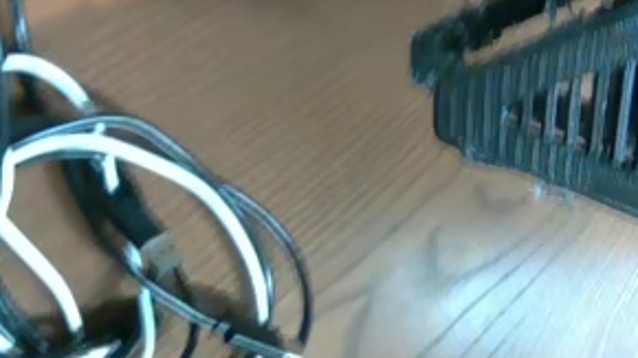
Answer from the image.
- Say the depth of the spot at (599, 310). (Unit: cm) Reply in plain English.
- The distance between the lens and the spot at (599, 310) is 56.6 centimetres.
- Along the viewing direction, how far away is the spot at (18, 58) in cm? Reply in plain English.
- The spot at (18, 58) sits 24.8 centimetres from the camera.
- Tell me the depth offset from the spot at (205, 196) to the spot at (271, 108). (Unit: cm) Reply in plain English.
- Depth-wise, the spot at (271, 108) exceeds the spot at (205, 196) by 4.8 centimetres.
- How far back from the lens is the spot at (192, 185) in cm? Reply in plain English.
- The spot at (192, 185) lies at roughly 29.6 centimetres from the camera.
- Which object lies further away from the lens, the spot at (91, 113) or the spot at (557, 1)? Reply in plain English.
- Of the spot at (91, 113) and the spot at (557, 1), the one farther from the camera is the spot at (91, 113).
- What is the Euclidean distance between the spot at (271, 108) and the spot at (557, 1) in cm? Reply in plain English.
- The actual distance between the spot at (271, 108) and the spot at (557, 1) is close to 16.6 centimetres.
